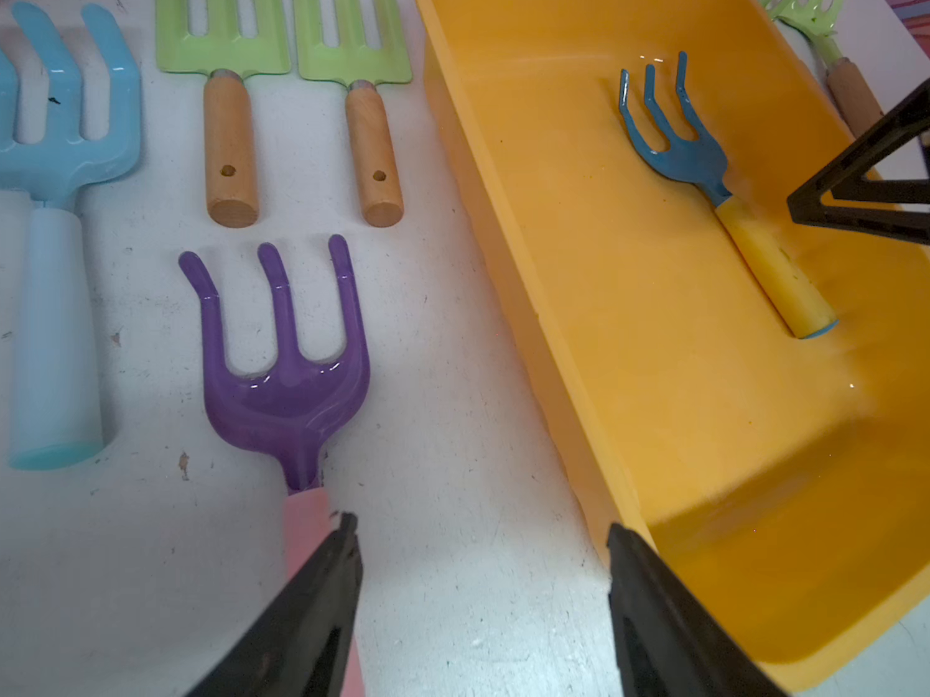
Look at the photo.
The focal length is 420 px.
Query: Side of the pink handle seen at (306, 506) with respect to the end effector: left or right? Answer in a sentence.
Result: Relative to my fingers, the pink handle seen at (306, 506) is on my left.
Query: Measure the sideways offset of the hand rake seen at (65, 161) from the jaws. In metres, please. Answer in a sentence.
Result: Centering the tool tip on the hand rake seen at (65, 161) calls for a sideways translation of 0.196 metres left.
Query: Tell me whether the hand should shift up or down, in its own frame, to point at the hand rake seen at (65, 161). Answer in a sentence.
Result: To aim directly at the hand rake seen at (65, 161), the end effector must shift, in its own frame, up.
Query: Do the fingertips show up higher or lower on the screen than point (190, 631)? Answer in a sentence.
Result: The fingertips are higher in the photo.
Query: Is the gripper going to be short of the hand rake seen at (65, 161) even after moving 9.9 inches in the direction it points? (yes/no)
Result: no
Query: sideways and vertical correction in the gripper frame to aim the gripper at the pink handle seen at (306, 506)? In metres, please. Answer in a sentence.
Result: Aligning the claw with the pink handle seen at (306, 506) in the gripper's own frame takes 0.069 metres left and 0.050 metres down.
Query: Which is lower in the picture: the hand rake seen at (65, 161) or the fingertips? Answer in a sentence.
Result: The fingertips are lower in the picture.
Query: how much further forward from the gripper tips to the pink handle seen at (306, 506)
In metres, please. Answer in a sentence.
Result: The pink handle seen at (306, 506) lies ahead of the gripper tips, along the gripper axis, by 0.055 metres.
